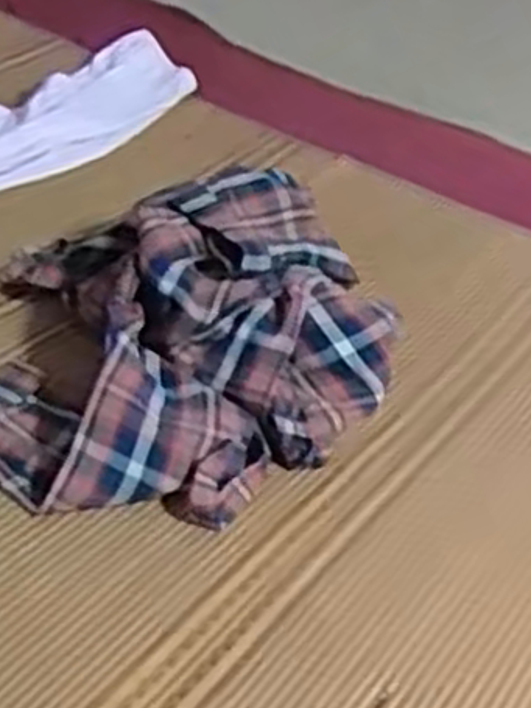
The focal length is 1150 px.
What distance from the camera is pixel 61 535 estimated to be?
73.6 cm

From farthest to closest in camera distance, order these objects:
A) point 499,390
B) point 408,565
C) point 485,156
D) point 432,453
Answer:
point 485,156 > point 499,390 > point 432,453 > point 408,565

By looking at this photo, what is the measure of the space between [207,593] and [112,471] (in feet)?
0.338

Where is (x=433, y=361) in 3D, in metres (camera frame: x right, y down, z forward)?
(0.141, 0.007, 0.985)

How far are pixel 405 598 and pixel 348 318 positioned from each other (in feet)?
0.687

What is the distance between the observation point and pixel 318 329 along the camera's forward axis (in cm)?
83.4

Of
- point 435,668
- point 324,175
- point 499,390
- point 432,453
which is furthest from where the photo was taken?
point 324,175

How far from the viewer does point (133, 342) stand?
81.6 centimetres

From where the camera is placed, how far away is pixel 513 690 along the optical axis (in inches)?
27.18

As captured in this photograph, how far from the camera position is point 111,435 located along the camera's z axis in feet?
2.490

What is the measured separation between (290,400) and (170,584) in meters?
0.178

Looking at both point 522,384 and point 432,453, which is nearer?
point 432,453

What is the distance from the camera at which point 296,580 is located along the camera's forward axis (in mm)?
732

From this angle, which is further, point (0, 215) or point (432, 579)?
point (0, 215)

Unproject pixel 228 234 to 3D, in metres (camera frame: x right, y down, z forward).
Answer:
(-0.029, -0.089, 0.875)

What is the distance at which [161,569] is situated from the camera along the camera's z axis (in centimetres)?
72.7

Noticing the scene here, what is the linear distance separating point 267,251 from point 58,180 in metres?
0.363

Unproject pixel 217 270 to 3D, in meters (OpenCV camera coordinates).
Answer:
(-0.037, -0.062, 0.866)

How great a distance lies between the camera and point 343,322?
0.832 m

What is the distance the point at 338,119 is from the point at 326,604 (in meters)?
0.940

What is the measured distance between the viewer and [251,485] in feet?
2.617

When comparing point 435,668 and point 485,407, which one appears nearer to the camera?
point 435,668

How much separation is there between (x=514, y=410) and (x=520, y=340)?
105mm
